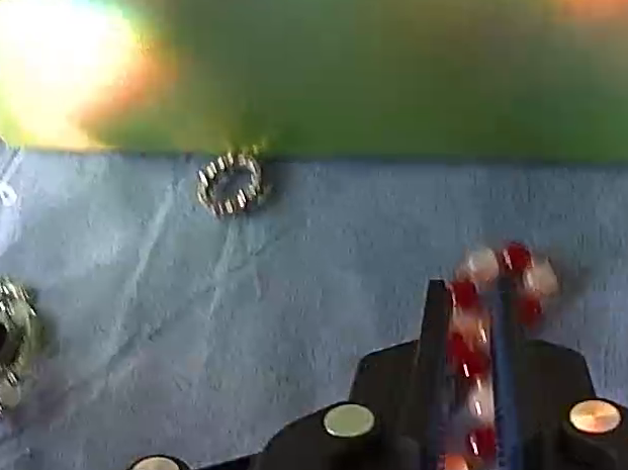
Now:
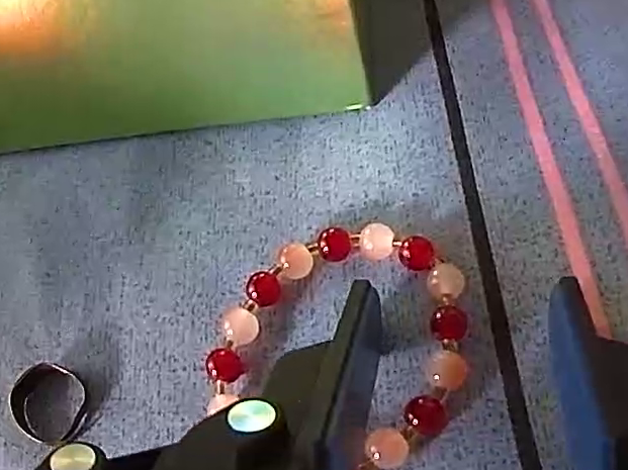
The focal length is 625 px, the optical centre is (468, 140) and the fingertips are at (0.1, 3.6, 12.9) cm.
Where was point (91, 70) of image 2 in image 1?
[429, 96]
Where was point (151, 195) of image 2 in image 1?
[506, 232]
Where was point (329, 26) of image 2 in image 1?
out of view
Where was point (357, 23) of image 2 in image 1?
out of view
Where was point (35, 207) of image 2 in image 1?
[360, 223]
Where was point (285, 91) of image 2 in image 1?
out of view
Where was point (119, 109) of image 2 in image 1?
[455, 134]
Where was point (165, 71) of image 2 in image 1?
[516, 107]
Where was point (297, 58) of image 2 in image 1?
out of view
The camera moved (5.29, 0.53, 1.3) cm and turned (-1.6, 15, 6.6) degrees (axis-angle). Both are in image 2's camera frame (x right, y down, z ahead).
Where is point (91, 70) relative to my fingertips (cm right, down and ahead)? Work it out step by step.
Same point in image 1: (429, 96)
Lens distortion: too large to triangulate
Estimated depth ≈ 13.5 cm
Right of the camera ≈ -9.4 cm
Down from the camera ≈ -1.8 cm
From the fingertips = (right, down, depth) - fingertips = (-9.4, -1.8, 13.5) - (0.1, 3.6, 12.9) = (-9.5, -5.4, 0.6) cm
If I closed now, would that point be between the fingertips? no
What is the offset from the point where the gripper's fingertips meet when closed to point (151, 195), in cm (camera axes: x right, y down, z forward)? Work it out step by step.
Same point in image 1: (506, 232)
Lens distortion: too large to triangulate
Estimated depth ≈ 14.8 cm
Right of the camera ≈ -8.3 cm
Down from the camera ≈ 1.4 cm
From the fingertips = (right, down, depth) - fingertips = (-8.3, 1.4, 14.8) - (0.1, 3.6, 12.9) = (-8.4, -2.2, 1.9) cm
If I closed now, would that point be between the fingertips? no
